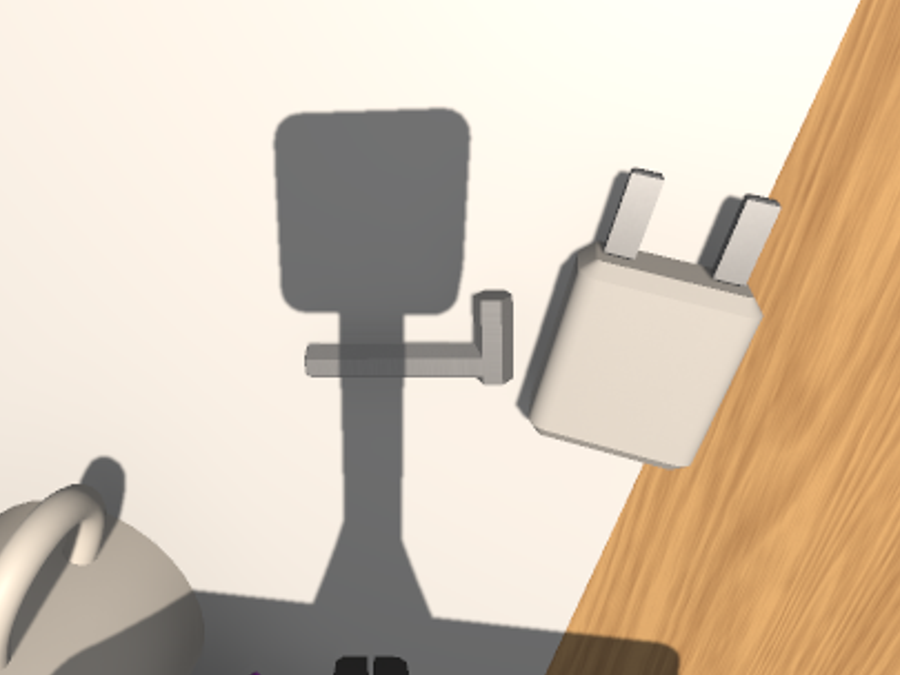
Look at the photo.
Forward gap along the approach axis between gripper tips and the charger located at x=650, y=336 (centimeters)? 5.6
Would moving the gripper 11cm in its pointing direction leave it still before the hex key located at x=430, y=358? no
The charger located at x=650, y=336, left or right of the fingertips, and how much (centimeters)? right: 5.6
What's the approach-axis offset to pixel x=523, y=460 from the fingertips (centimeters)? 7.3
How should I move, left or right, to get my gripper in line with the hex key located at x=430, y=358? right
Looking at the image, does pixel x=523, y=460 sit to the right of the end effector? yes
